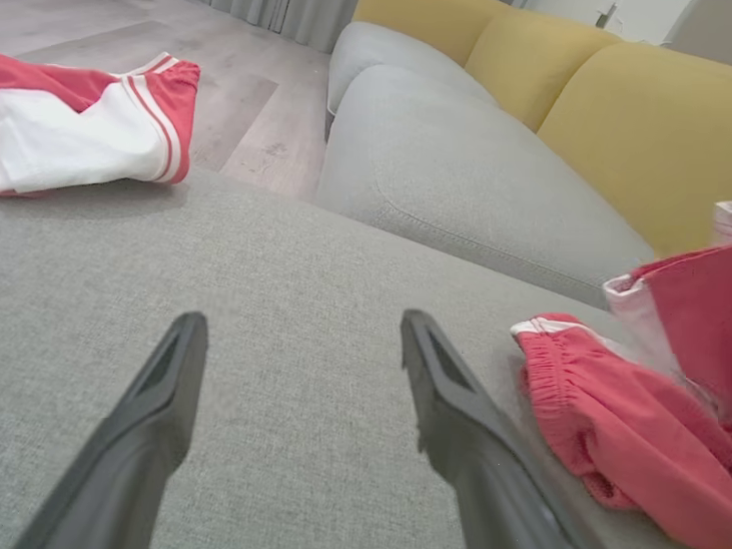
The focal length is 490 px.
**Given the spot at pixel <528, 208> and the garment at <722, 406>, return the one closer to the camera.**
The garment at <722, 406> sits closer.

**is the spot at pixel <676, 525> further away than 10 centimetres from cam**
Yes.

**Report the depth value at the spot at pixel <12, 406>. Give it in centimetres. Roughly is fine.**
Its depth is about 17 centimetres.

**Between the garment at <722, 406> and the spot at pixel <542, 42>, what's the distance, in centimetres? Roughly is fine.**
Looks like 185 centimetres.

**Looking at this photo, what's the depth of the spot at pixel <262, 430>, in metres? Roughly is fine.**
The spot at pixel <262, 430> sits about 0.21 metres away.

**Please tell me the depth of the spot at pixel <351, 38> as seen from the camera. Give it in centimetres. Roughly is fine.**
It's about 214 centimetres away.

